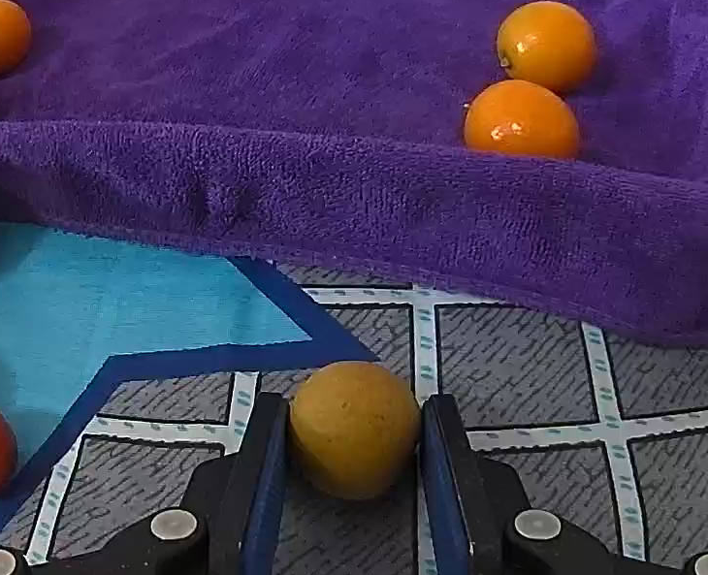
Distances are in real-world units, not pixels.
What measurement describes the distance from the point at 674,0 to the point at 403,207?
0.495 feet

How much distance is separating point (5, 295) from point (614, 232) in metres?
0.17

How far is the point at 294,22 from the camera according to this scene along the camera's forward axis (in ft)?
0.76

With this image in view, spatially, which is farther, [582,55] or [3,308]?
[582,55]

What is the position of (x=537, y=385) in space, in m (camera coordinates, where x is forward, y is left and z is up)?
(0.135, -0.043, -0.023)

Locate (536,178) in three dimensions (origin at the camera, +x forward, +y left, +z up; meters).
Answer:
(0.126, -0.040, 0.024)

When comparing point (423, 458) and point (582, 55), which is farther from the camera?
point (582, 55)

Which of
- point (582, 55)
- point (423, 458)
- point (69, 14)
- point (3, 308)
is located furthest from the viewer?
point (69, 14)

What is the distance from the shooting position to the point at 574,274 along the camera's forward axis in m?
0.14

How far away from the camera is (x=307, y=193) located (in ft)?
0.46

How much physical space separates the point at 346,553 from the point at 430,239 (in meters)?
0.07

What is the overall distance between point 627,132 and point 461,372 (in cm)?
10.8

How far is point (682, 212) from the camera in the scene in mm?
119

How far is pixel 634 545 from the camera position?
0.11 m

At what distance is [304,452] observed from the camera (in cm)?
11.1

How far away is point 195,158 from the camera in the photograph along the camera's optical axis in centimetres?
13.9

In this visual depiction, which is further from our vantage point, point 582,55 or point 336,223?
point 582,55

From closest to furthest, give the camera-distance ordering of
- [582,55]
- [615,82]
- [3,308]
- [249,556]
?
1. [249,556]
2. [3,308]
3. [582,55]
4. [615,82]

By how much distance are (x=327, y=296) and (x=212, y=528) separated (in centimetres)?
8.2

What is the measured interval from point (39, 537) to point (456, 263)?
119 mm

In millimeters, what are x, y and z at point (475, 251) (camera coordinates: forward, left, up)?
(141, -29, 8)

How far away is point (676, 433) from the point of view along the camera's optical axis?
12.3 cm

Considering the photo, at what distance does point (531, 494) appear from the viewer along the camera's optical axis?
0.12 meters
